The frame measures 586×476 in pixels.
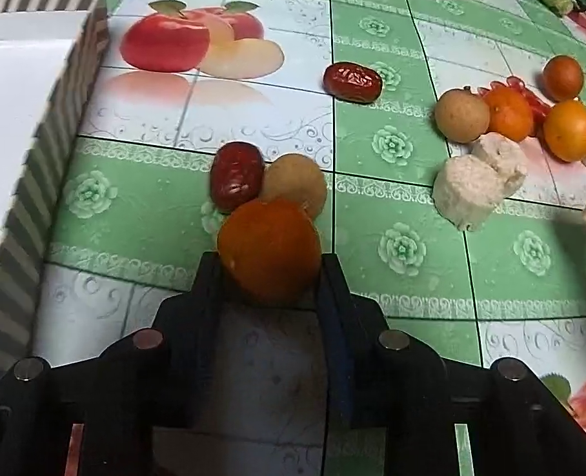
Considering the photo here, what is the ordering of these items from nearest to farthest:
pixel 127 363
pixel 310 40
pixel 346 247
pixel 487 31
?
pixel 127 363
pixel 346 247
pixel 310 40
pixel 487 31

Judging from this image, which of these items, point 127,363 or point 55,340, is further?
point 55,340

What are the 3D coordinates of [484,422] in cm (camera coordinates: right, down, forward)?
(4.0, 4.0, 7.0)

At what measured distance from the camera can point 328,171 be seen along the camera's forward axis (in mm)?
164

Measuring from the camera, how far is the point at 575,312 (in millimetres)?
149

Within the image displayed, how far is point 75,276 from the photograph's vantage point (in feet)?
0.415

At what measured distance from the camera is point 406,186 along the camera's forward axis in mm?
167

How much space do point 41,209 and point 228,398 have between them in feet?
0.290

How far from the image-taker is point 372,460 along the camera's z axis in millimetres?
113

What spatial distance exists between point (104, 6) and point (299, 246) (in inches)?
5.96

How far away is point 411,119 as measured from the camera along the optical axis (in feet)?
0.611

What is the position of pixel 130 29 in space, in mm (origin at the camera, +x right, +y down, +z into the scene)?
(-92, -116, 190)

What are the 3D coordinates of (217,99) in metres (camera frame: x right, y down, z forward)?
(-0.035, -0.063, 0.173)

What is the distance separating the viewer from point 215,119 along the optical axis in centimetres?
16.8

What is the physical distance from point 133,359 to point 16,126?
13.6 centimetres

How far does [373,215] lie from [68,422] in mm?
129

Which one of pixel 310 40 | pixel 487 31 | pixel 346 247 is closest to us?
pixel 346 247

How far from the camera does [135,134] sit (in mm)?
158

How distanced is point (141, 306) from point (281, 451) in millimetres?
66

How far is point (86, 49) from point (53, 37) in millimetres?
55

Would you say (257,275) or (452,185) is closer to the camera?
(257,275)

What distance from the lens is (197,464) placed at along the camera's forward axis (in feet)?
0.349

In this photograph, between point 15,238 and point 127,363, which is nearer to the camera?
point 127,363
